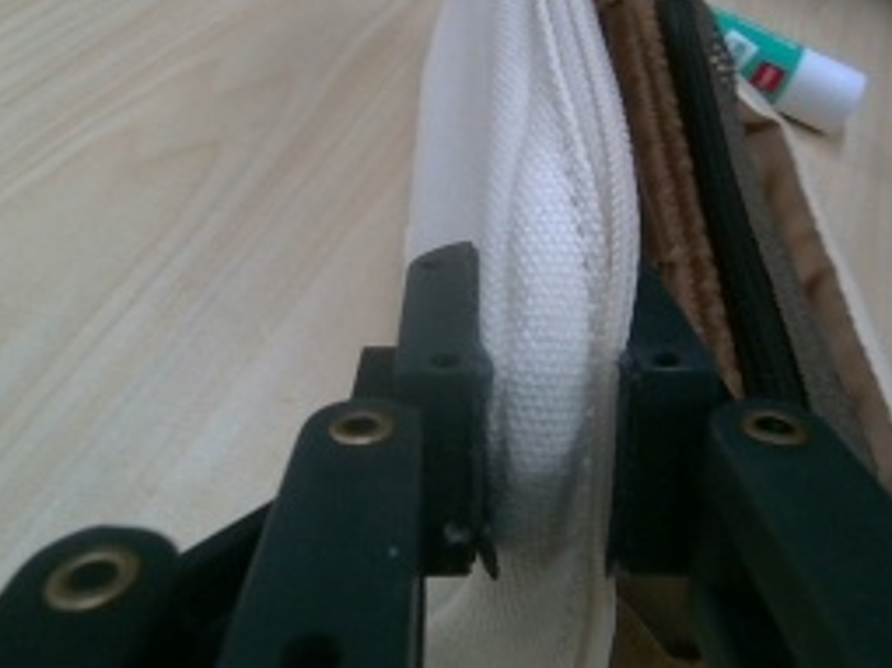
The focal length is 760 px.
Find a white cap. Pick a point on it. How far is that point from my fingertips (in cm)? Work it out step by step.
Where the fingertips would meet: at (516, 309), depth ≈ 11.4 cm
White cap: at (820, 99), depth ≈ 28.6 cm
Forward = object depth - fingertip depth = 28.6 - 11.4 = 17.2 cm
Right of the fingertips ≈ 13.0 cm
Down from the fingertips ≈ -6.8 cm
Straight-line distance = √(forward² + right² + down²) = √(17.2² + 13.0² + (-6.8)²) = 22.6 cm
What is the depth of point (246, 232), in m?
0.204
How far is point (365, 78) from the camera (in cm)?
25.5
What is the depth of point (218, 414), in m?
0.171
